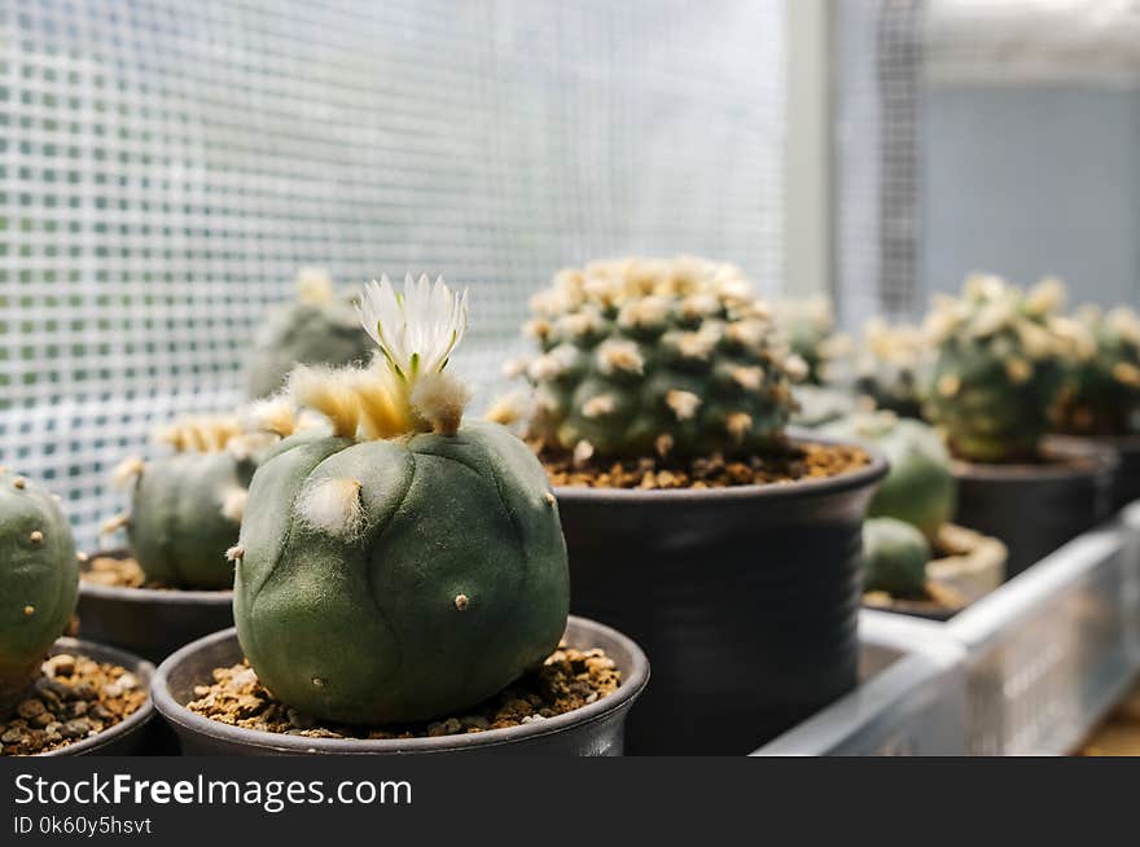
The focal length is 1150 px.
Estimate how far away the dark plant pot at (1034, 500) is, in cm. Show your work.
Opposite edges: (955, 508), (1112, 508)
Actual size ≈ 7.7 cm
Size in pixels = 1112 - 955 = 157 px
Distance from the camera = focal length * actual size / size in pixels = 1150 * 7.7 / 157 = 56.4 cm
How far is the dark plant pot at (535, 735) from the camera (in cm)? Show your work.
Opposite edges: (152, 682), (648, 682)
Actual size ≈ 8.5 cm
Size in pixels = 648 - 152 = 496 px
Distance from the camera = focal length * actual size / size in pixels = 1150 * 8.5 / 496 = 19.7 cm
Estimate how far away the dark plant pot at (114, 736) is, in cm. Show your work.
Opposite edges: (73, 637), (73, 756)
Actual size ≈ 2.3 cm
Size in pixels = 756 - 637 = 119 px
Distance from the camera = focal length * actual size / size in pixels = 1150 * 2.3 / 119 = 22.2 cm
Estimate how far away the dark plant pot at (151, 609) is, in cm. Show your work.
Opposite edges: (82, 573), (233, 624)
Actual size ≈ 3.9 cm
Size in pixels = sqrt((233 - 82)^2 + (624 - 573)^2) = 159 px
Distance from the camera = focal length * actual size / size in pixels = 1150 * 3.9 / 159 = 28.2 cm
